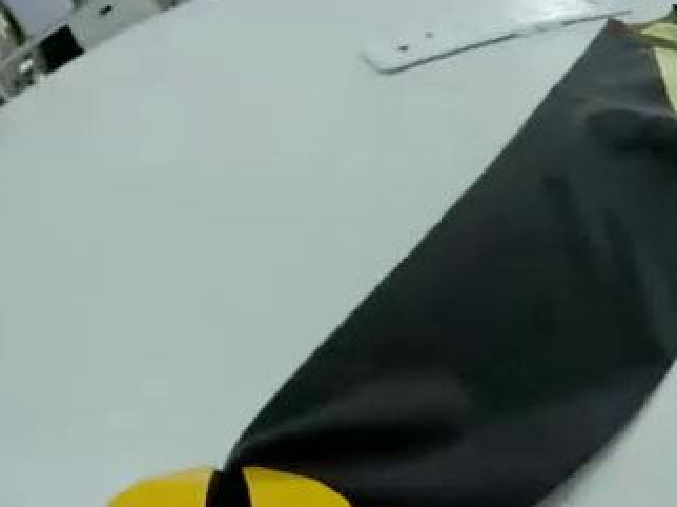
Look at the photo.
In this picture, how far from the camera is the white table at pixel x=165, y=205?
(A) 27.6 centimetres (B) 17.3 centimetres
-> A
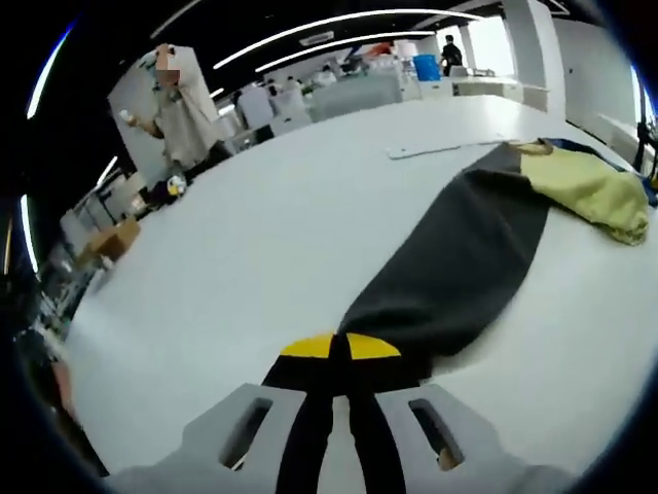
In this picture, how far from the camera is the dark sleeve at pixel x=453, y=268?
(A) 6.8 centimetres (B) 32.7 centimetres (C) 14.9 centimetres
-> C
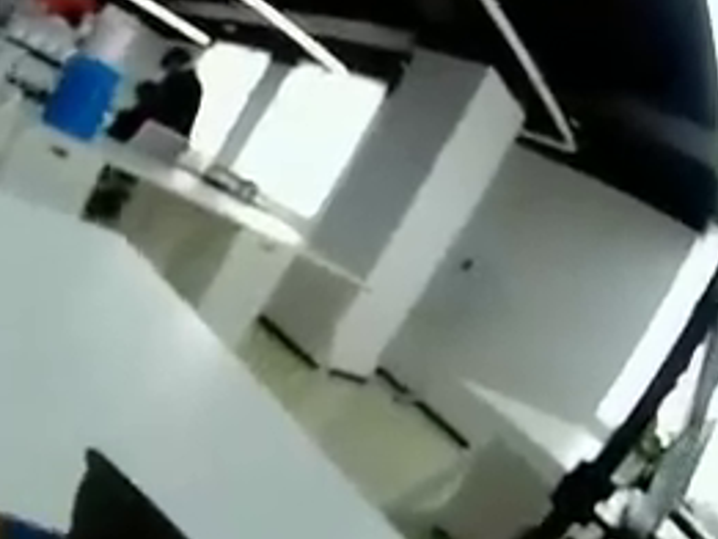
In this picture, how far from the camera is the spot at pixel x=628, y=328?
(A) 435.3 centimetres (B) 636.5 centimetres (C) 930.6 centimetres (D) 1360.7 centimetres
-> A
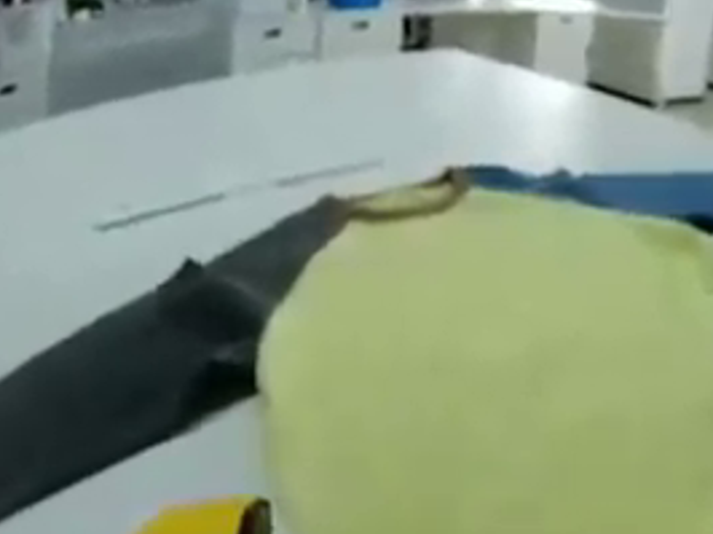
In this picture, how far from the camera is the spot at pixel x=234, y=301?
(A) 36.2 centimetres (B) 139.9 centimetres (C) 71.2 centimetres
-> A
